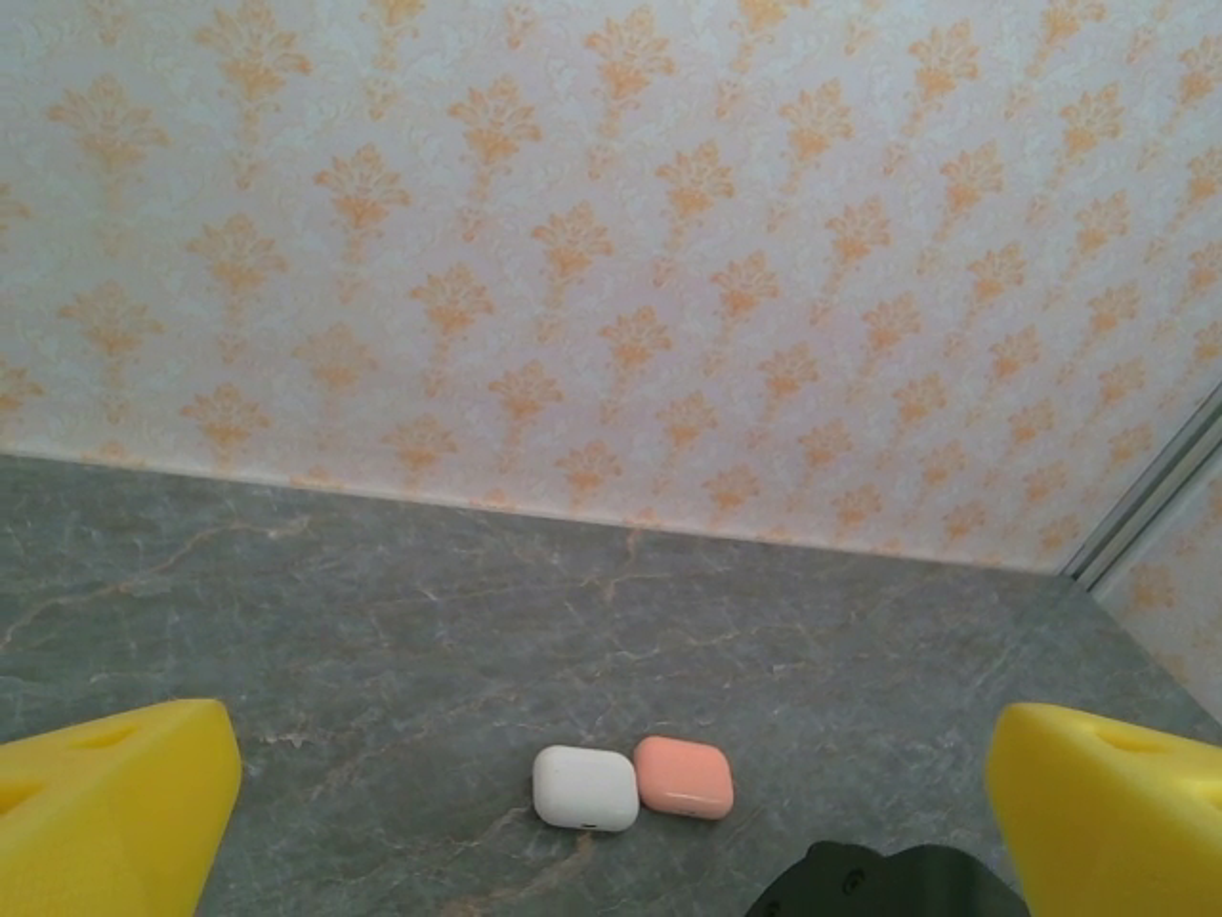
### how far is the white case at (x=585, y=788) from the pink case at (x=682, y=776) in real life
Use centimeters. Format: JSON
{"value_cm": 6.2}

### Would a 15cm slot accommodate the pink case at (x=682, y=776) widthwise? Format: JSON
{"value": true}

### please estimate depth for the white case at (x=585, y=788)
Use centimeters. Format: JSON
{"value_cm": 40.8}

